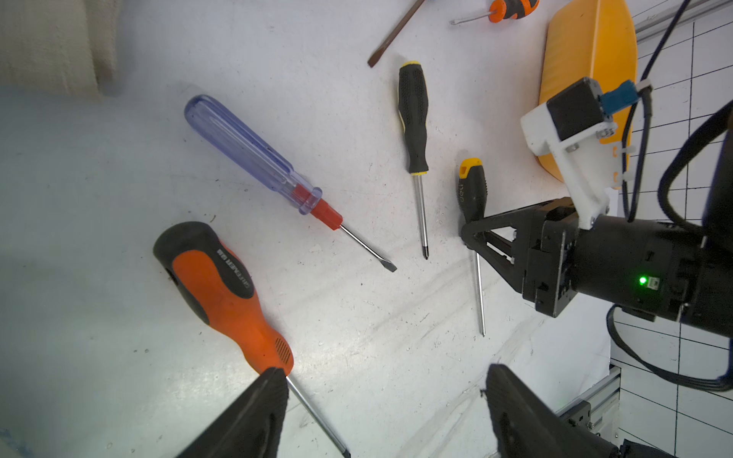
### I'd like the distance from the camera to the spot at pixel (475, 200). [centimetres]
26cm

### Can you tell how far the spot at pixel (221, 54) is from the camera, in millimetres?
150mm

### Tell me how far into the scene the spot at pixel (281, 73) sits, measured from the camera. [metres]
0.17m

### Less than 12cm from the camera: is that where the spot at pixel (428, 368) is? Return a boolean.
false

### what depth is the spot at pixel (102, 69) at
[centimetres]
12cm

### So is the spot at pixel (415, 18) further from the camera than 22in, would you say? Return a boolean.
false

